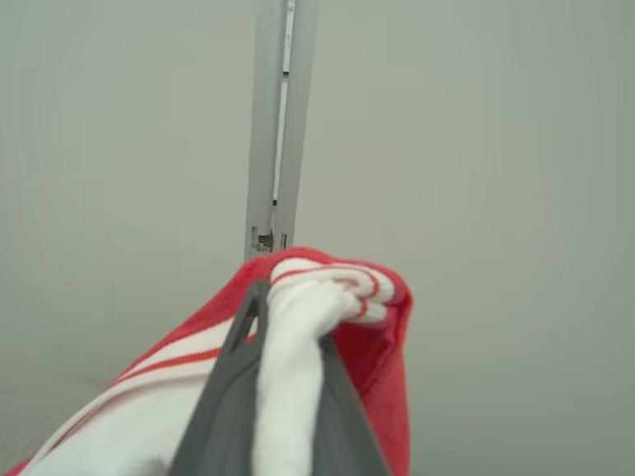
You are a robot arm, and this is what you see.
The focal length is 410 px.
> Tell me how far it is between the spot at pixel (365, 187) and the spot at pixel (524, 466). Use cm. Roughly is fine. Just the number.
46
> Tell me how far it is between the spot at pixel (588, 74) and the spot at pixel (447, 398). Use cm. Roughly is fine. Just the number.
44
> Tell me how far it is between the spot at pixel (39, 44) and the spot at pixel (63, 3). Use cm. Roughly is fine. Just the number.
8
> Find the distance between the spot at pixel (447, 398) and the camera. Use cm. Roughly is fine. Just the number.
61
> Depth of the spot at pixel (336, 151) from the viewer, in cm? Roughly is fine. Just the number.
56
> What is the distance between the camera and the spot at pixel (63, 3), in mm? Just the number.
587
